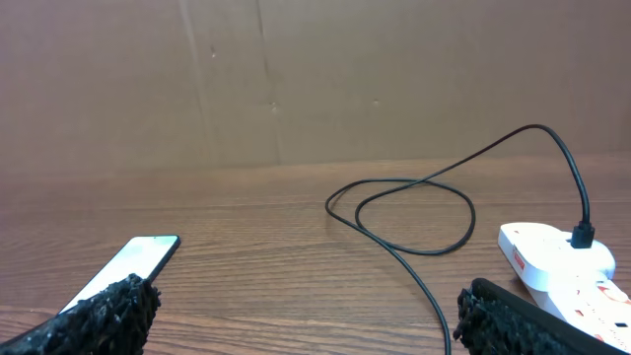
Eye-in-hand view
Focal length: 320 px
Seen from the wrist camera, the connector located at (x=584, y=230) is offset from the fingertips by 23 cm right.
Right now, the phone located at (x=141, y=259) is 38 cm from the gripper tips.
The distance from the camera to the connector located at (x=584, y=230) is 26 cm.
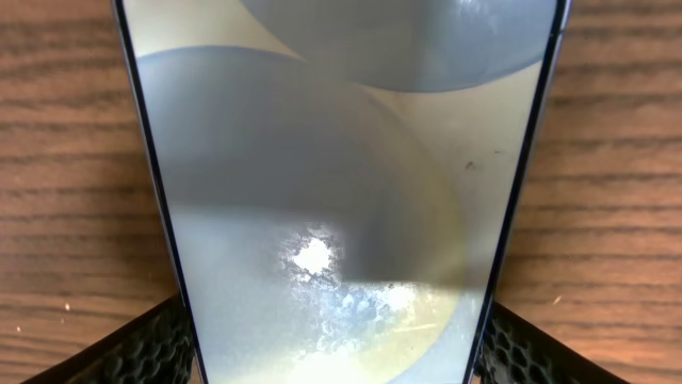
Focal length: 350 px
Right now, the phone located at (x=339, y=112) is 6 cm from the gripper tips.
